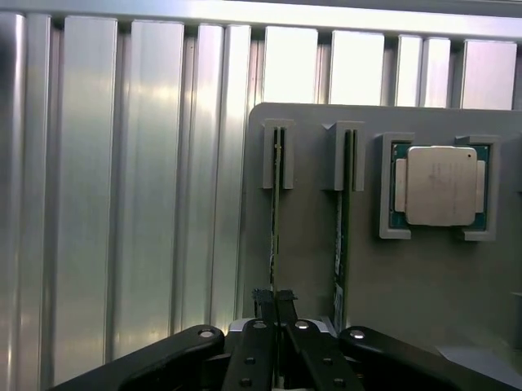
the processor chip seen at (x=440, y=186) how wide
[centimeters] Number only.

5.1

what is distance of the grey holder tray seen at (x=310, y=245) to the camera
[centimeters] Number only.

18.7

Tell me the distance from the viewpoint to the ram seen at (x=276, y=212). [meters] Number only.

0.164

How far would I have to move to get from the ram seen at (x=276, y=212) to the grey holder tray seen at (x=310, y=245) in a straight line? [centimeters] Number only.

3.7

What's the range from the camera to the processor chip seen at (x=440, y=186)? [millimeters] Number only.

171

